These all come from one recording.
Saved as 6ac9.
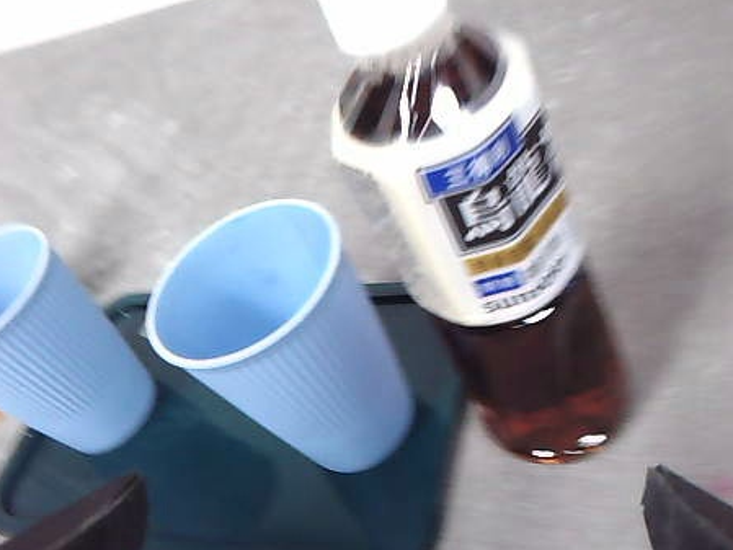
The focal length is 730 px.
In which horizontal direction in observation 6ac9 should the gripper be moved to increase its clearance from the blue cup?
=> right
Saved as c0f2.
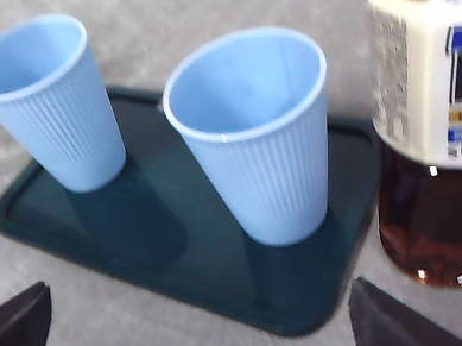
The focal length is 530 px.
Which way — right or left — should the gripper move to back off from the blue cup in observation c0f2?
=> right
